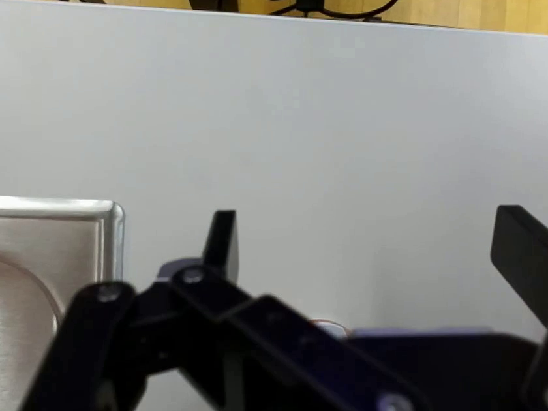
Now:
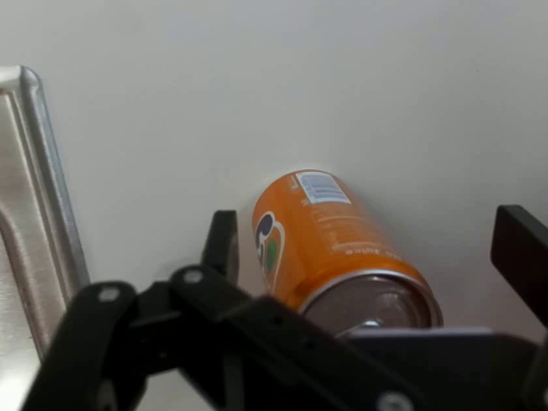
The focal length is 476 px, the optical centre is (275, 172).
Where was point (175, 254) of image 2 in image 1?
hidden
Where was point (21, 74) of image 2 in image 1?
[112, 207]
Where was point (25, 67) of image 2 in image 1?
[116, 203]
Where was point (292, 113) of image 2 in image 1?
[318, 269]
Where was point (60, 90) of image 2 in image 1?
[138, 224]
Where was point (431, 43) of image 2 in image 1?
[439, 229]
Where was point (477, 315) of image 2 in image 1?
out of view
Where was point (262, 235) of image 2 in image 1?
hidden
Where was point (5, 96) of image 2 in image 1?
[95, 223]
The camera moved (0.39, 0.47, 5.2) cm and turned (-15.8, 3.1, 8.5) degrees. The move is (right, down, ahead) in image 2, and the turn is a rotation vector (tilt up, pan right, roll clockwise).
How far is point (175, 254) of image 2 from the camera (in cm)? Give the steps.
Same point in image 1: hidden, so can't triangulate
Estimated depth ≈ 25.2 cm
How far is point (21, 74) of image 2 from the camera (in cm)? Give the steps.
Same point in image 1: (112, 207)
Lens distortion: small
Corrected for the turn = (112, 207) rotated by (15.8, -3.1, -8.5) degrees = (78, 101)
Disparity in x = 78 − 21 = 57 px
Pixels from centre = 78 − 275 = -197 px
Depth = (focal length × move right − pixels from centre × move ahead) ÷ disparity = (476 × 0.39 − (-197) × 5.2) ÷ 57 = (185.64 − (-1024.4)) ÷ 57 = 1210.04 ÷ 57 = 21.2 cm
